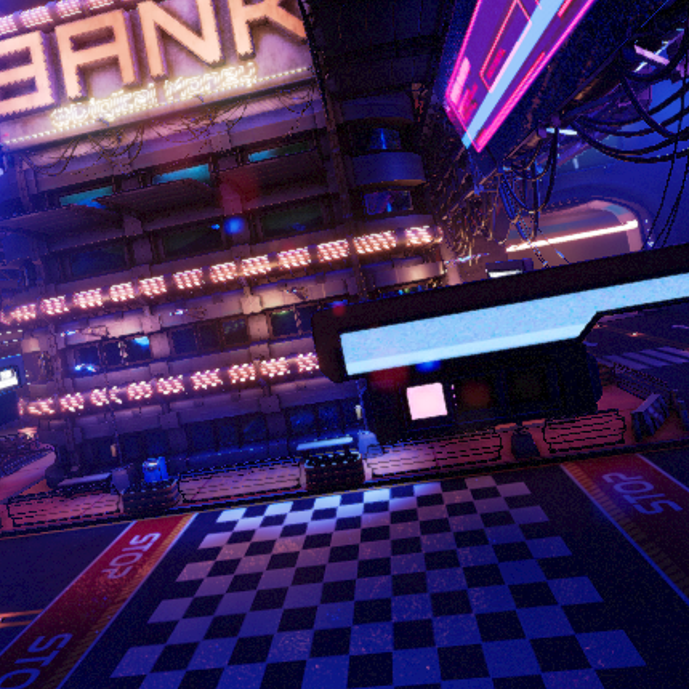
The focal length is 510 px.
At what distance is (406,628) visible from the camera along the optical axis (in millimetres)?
12218

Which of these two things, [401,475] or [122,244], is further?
[122,244]

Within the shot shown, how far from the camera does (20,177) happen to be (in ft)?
77.0

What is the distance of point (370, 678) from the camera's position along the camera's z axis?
1099 cm

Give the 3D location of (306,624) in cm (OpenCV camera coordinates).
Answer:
(-93, 646, 1294)

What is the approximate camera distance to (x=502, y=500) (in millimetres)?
17307

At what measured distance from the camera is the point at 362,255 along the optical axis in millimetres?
22883

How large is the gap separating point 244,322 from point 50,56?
50.1 feet

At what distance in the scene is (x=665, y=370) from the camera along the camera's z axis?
28.5 metres

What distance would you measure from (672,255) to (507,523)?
11876 millimetres

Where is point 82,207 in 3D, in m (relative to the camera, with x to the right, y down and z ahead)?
(-10.92, -5.76, 20.23)

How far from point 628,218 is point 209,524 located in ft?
160

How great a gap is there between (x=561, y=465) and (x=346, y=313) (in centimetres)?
1573

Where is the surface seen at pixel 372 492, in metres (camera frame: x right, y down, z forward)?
(0.97, 5.26, 19.64)

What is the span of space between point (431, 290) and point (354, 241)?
16731mm

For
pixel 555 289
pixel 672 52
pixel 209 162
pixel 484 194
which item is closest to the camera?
pixel 555 289

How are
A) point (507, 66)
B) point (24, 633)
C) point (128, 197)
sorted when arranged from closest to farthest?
1. point (507, 66)
2. point (24, 633)
3. point (128, 197)

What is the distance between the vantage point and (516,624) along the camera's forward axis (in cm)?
1181

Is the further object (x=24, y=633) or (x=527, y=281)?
(x=24, y=633)

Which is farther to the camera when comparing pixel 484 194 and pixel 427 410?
pixel 484 194

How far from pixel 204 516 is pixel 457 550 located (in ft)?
32.6

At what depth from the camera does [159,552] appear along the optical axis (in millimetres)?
17903

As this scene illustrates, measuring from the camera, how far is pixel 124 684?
470 inches
